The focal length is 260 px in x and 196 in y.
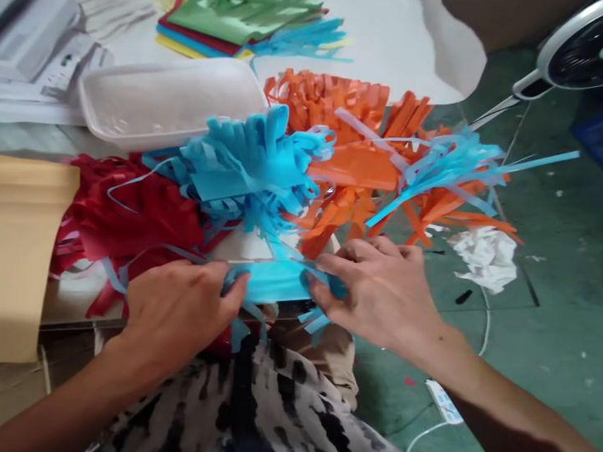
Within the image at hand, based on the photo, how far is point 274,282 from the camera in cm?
28.3

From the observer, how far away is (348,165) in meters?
0.338

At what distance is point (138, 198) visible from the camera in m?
0.241

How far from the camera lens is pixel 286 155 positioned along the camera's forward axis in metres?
0.300

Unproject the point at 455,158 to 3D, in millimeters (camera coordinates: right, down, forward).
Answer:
(166, -97, 347)

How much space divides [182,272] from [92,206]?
13.1 centimetres

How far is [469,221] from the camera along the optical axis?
38.1 centimetres

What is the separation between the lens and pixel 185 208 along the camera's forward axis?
0.254 meters

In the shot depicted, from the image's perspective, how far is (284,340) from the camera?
0.477 meters

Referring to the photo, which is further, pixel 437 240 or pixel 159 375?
pixel 437 240

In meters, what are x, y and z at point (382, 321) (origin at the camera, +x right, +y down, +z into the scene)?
(0.066, 0.104, 0.226)

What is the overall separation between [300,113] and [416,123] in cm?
17.3

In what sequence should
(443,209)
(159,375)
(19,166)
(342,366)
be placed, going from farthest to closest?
(342,366) > (443,209) > (19,166) > (159,375)

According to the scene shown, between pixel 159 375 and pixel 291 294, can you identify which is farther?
pixel 291 294

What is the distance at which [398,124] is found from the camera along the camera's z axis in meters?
0.421

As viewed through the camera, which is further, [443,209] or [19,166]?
[443,209]

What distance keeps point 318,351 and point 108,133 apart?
0.532 metres

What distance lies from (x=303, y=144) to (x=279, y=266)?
0.184 metres

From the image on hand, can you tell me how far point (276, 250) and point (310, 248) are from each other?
1.59 inches

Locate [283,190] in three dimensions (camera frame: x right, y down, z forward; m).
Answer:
(-0.020, -0.051, 0.291)

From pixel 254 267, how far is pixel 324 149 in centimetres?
18.1

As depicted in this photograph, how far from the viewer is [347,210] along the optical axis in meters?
0.346

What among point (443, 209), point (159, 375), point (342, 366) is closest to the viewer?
point (159, 375)
